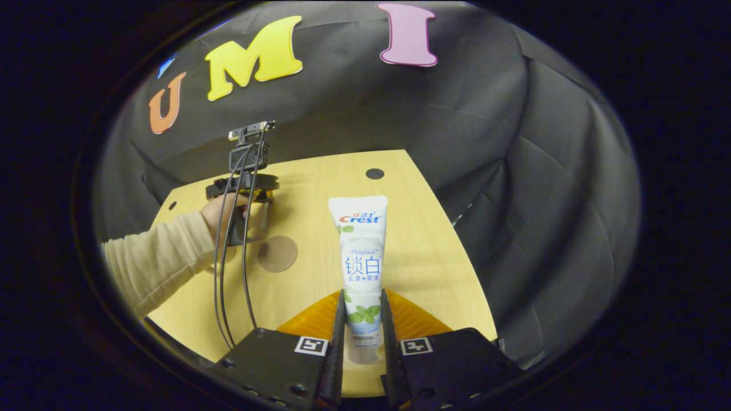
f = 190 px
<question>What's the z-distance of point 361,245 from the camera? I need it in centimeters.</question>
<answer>12.6 cm.</answer>
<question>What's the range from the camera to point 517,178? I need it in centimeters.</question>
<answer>About 45.3 cm from the camera.</answer>
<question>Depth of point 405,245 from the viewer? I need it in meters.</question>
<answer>It's 0.353 m away.</answer>
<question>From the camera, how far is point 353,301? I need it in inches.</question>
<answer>About 4.6 in.</answer>
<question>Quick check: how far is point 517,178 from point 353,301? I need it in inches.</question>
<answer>25.7 in or so.</answer>
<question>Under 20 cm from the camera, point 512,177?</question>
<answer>nope</answer>
